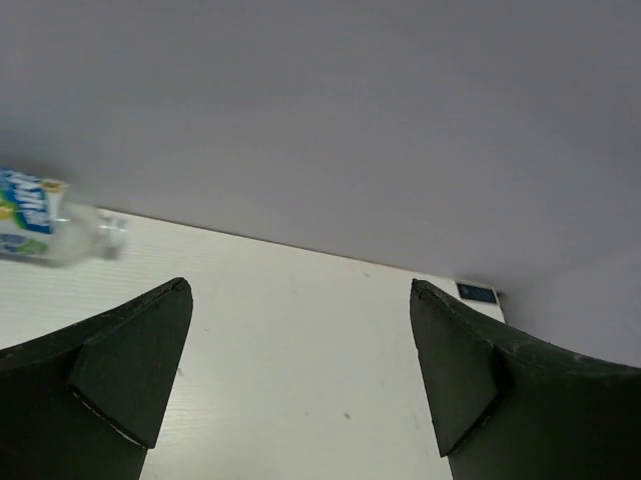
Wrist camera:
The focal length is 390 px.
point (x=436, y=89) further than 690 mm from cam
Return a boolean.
False
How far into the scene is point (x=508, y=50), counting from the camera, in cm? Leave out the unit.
30.0
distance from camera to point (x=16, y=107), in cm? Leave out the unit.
30.2
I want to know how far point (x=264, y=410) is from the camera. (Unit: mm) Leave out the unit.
419
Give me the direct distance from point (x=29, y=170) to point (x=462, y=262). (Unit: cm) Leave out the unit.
58.6
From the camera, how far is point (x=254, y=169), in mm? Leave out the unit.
394
